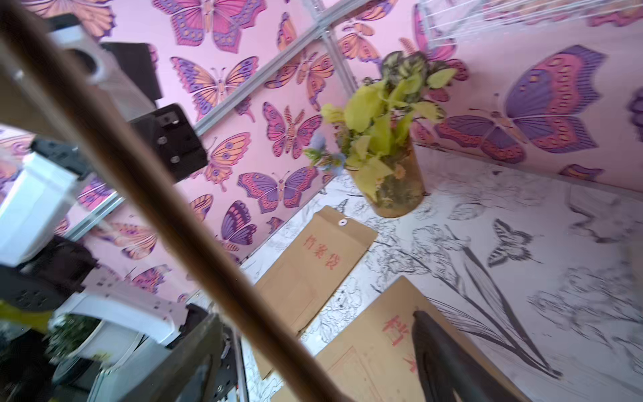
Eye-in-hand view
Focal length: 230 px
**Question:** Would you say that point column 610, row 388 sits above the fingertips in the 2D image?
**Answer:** no

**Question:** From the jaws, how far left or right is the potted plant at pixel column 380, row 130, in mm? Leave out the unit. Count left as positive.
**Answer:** -129

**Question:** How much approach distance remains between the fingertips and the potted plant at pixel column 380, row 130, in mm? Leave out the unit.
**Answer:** 411

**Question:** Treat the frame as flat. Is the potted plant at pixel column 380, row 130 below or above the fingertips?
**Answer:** above

